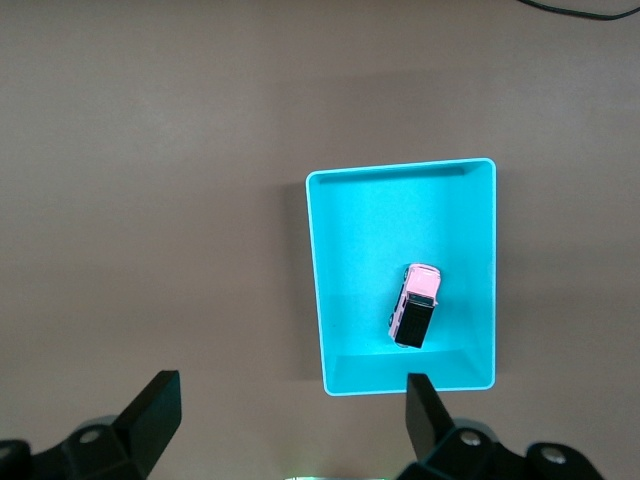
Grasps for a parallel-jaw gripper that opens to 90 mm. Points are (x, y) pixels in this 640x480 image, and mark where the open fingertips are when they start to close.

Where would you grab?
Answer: [[386, 293], [440, 314]]

